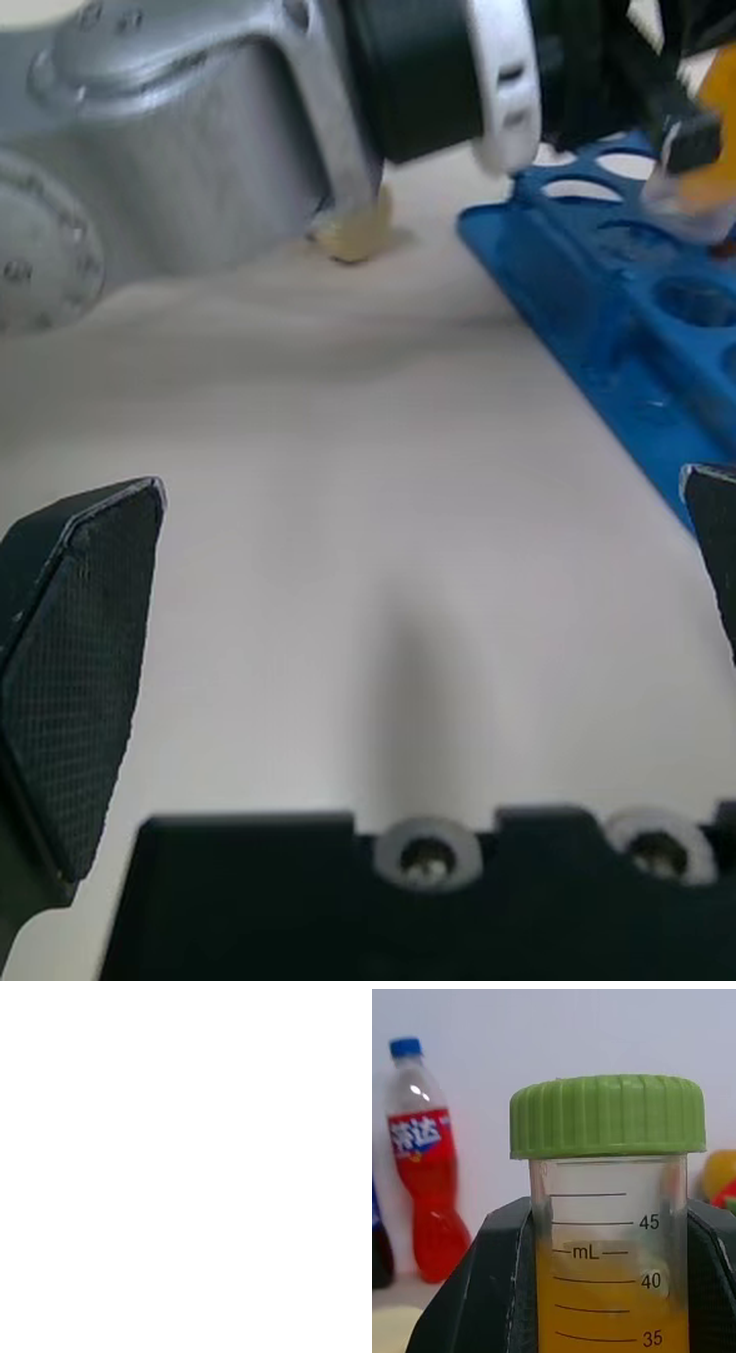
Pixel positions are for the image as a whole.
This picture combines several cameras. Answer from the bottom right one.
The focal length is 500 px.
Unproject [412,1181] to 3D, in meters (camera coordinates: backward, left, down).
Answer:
(-0.507, 0.143, 0.010)

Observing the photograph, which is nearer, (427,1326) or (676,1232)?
(427,1326)

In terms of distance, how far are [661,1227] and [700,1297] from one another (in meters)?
0.014

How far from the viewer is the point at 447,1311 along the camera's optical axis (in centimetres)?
7.0

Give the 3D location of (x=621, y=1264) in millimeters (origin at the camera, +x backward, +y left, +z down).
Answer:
(-85, -12, 16)

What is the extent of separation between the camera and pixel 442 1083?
53.3 centimetres

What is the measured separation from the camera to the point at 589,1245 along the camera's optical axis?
0.284 feet

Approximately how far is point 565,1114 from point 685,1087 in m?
0.022

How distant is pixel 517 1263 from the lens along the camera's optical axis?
0.261 feet

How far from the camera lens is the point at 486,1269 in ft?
0.256

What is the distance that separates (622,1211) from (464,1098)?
0.475m

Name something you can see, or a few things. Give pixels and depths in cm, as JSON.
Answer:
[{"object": "yellow-orange test tube", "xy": [610, 1302], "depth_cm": 8.6}]

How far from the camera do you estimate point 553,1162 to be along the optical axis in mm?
88

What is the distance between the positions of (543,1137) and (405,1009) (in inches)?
19.11

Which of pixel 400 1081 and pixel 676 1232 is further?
pixel 400 1081

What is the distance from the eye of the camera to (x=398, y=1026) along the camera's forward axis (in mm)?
519

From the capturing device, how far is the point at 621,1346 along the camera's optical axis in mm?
86

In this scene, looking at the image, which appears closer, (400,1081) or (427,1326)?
(427,1326)
